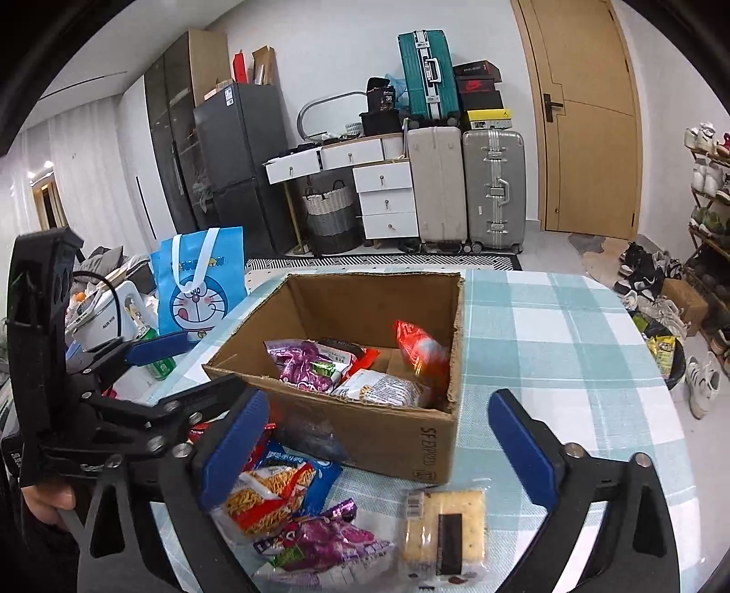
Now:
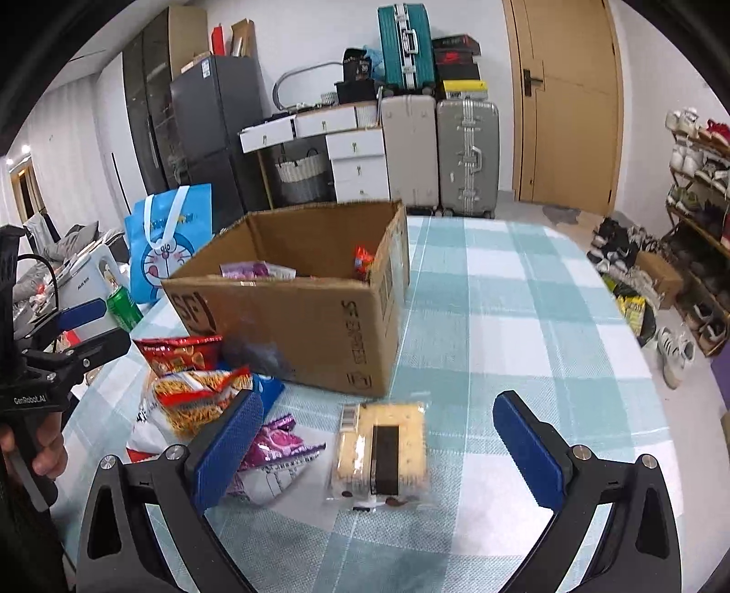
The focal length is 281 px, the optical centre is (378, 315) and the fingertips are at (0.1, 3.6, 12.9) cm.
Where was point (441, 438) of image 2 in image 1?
[497, 519]
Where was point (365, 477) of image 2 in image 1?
[431, 562]
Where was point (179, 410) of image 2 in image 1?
[253, 523]
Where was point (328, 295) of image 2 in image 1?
[406, 421]
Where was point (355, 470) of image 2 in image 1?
[422, 555]
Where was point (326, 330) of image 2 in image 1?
[398, 438]
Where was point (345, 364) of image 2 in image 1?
[413, 464]
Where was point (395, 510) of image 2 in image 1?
[457, 586]
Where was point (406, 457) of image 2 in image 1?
[469, 542]
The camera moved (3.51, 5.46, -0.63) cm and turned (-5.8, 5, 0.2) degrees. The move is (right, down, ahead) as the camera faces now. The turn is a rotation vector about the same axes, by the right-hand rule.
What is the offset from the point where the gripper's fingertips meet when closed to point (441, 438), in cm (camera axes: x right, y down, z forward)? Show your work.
In image 1: (497, 519)
Lens distortion: too large to triangulate
Depth ≈ 20.4 cm
Right of the camera ≈ 5.0 cm
Down from the camera ≈ 9.8 cm
From the fingertips = (right, down, depth) - fingertips = (5.0, 9.8, 20.4) - (0.1, 3.6, 12.9) = (4.9, 6.2, 7.5) cm
Between the fingers? no
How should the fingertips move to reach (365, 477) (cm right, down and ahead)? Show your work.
In image 1: (431, 562)
Lens distortion: too large to triangulate
Depth ≈ 16.9 cm
Right of the camera ≈ -0.9 cm
Down from the camera ≈ 11.2 cm
From the fingertips = (right, down, depth) - fingertips = (-0.9, 11.2, 16.9) - (0.1, 3.6, 12.9) = (-1.0, 7.6, 4.0) cm
Between the fingers? no
